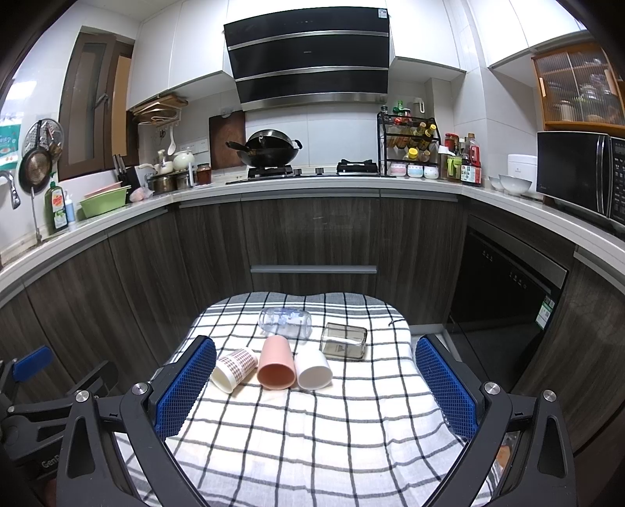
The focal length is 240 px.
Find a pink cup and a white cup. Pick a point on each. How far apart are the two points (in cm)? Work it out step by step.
Pink cup: pixel (275, 364), depth ≈ 40.6 cm
White cup: pixel (313, 367), depth ≈ 40.7 cm
Offset in the image plane ≈ 6.7 cm
Depth offset = 40.7 - 40.6 = 0.1 cm
Total distance = sqrt(offset in the image plane^2 + depth offset^2) = sqrt(6.7^2 + 0.1^2) = 6.7 cm
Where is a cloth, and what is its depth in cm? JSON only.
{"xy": [313, 437], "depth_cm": 32.6}
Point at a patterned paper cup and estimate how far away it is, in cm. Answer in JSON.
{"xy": [233, 369], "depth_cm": 41.0}
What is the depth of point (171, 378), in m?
0.074
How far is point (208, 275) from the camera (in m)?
1.163
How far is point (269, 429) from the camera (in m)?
0.340
